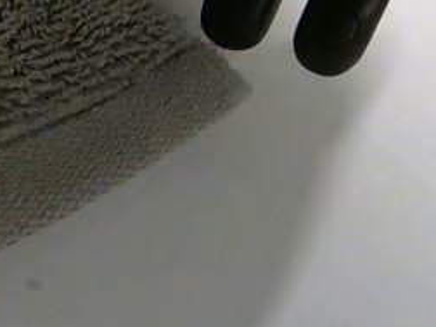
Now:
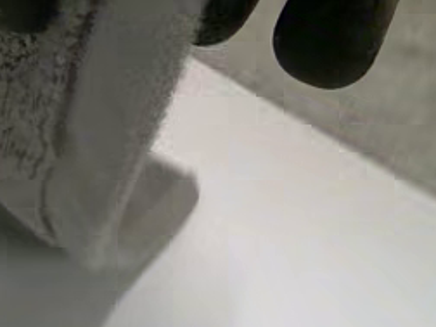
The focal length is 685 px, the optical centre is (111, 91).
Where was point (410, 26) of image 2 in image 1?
out of view
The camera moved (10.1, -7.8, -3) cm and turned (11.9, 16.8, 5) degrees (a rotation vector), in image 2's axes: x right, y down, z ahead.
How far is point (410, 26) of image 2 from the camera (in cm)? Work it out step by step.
In image 1: out of view, so can't triangulate
Estimated depth ≈ 59.8 cm
